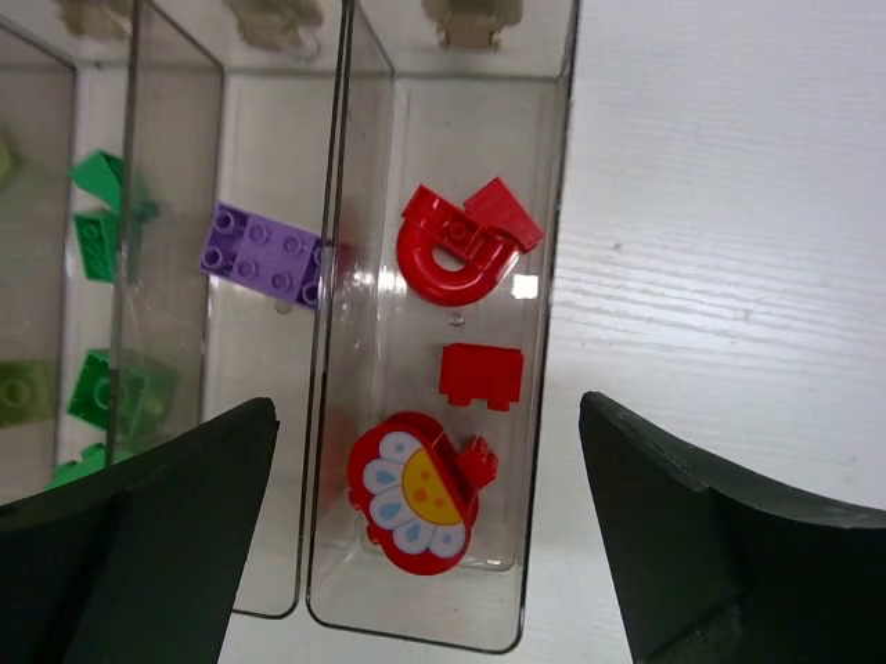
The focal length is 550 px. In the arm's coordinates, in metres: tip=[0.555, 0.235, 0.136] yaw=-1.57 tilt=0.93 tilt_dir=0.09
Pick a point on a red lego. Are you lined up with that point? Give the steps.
Red lego: at (475, 372)
Where the gripper would land if lowered vertically: (460, 390)
Gap right in the image ≈ 0.006 m
Gap up in the image ≈ 0.007 m
Image right, in the arm's axes = (cos(yaw), sin(yaw)) = (cos(-1.57), sin(-1.57)) = (0.001, -1.000)
Image up, in the arm's axes = (-sin(yaw), cos(yaw)) = (1.000, 0.001)
Move = gap right × image right + gap up × image up = 0.006 × (0.001, -1.000) + 0.007 × (1.000, 0.001) = (0.007, -0.006) m
Goal = tip + move = (0.555, 0.235) + (0.007, -0.006) = (0.562, 0.229) m
Distance to move = √(0.007² + (-0.006)²) = 0.009 m
Lined up (within 0.02 m)? 0.009 < 0.02, so yes
